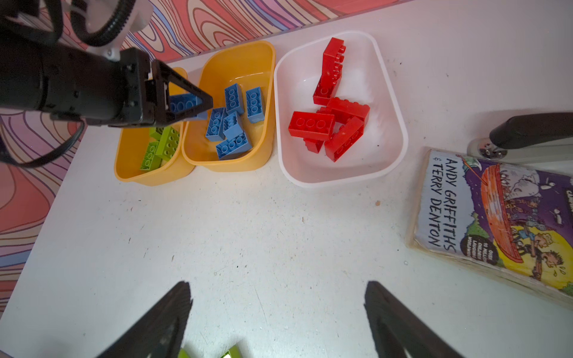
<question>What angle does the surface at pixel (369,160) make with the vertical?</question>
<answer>approx. 88 deg</answer>
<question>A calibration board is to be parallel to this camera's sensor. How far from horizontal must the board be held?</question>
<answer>approx. 26 deg</answer>
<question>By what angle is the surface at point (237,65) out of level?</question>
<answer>approx. 79 deg</answer>
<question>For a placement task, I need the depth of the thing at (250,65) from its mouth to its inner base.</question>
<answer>approx. 61mm</answer>
